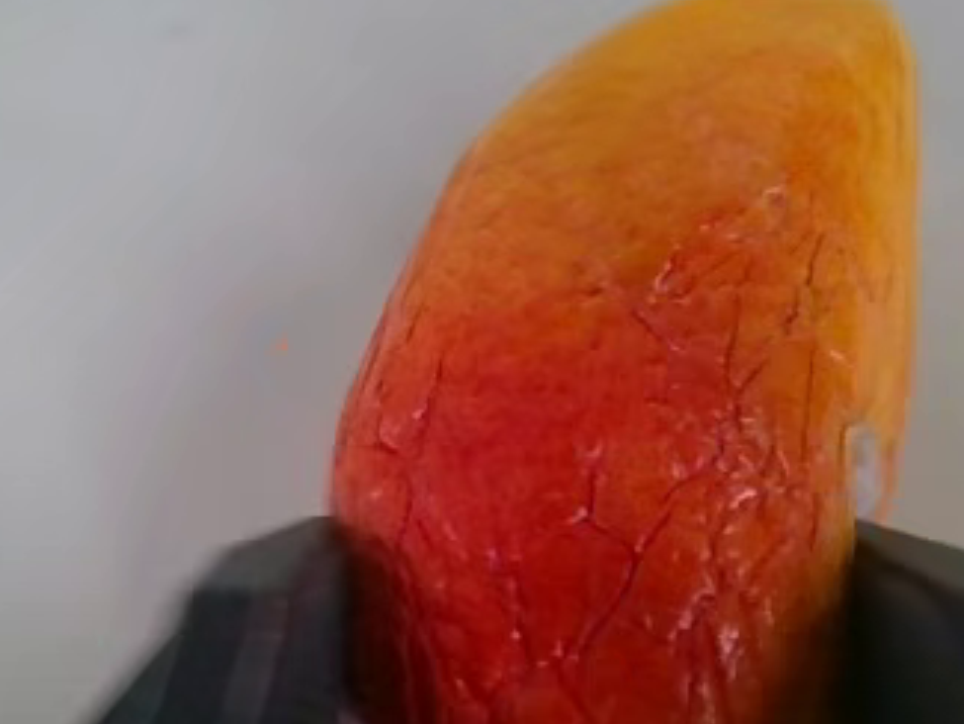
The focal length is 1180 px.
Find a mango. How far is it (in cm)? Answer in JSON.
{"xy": [618, 431], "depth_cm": 8.2}
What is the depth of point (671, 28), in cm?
10.5
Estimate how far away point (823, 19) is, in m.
0.10
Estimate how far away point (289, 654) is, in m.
0.07
